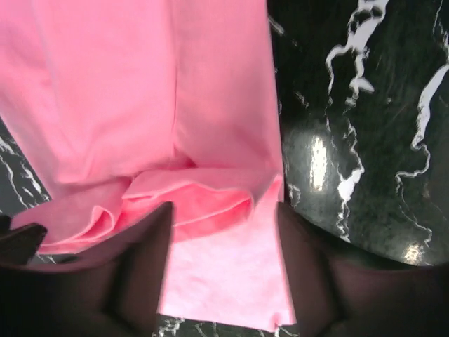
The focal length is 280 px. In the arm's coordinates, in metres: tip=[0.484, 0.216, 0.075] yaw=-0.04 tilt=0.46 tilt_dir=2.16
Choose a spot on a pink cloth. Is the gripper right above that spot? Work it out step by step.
Pink cloth: pixel (137, 103)
Going straight down, the gripper lands at: (241, 172)
Gap right in the image ≈ -0.077 m
Gap up in the image ≈ 0.039 m
Image right, in the arm's axes = (cos(yaw), sin(yaw)) = (cos(-0.04), sin(-0.04)) = (0.999, -0.040)
Image up, in the arm's axes = (-sin(yaw), cos(yaw)) = (0.040, 0.999)
Move = gap right · image right + gap up · image up = -0.077 · (0.999, -0.040) + 0.039 · (0.040, 0.999) = (-0.075, 0.042) m
New position = tip + move = (0.484, 0.216) + (-0.075, 0.042) = (0.409, 0.258) m
Distance to move = √((-0.075)² + 0.042²) = 0.086 m
Lined up (within 0.02 m)? 0.086 ≥ 0.02, so no
